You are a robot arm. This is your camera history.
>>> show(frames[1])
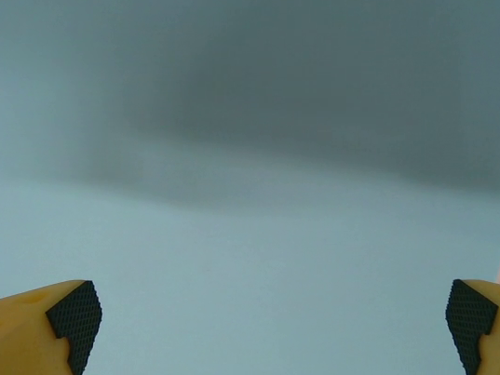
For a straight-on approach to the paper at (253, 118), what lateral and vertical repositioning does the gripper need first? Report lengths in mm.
6 millimeters to the left; 32 millimeters up

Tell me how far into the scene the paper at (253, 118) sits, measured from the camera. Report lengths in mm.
119 millimeters

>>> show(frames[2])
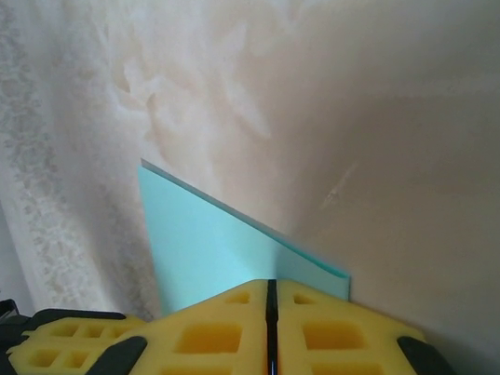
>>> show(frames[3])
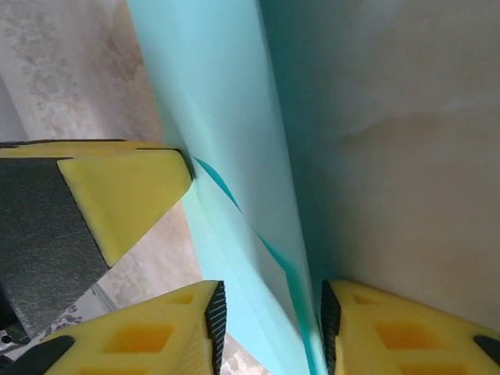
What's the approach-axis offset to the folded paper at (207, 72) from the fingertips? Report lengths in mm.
29 millimeters

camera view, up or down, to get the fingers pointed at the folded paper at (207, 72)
Up

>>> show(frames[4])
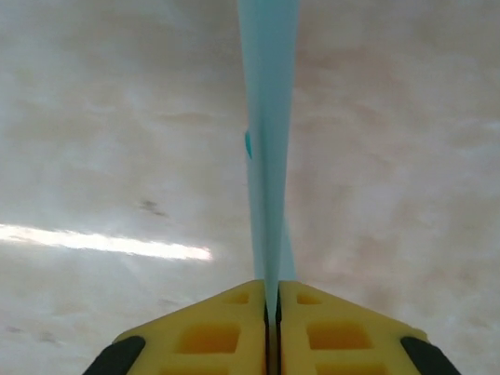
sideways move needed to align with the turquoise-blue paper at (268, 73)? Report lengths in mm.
2 millimeters to the left

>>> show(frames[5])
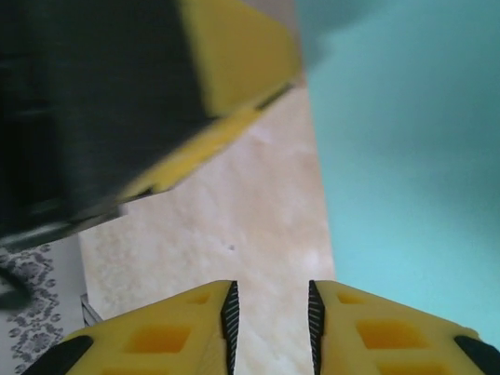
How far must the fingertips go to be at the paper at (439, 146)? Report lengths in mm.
74 millimeters

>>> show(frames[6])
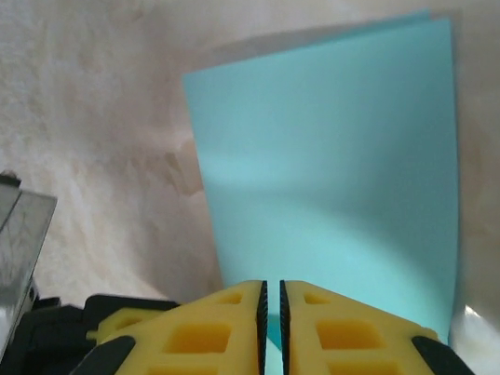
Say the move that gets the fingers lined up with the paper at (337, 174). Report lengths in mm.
19 millimeters to the right; 20 millimeters up

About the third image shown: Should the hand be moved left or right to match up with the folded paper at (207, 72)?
Left

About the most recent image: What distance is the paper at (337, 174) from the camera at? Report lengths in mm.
111 millimeters

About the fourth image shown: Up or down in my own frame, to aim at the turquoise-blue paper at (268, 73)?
Up

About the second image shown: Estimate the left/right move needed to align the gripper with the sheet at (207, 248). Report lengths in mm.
21 millimeters to the left

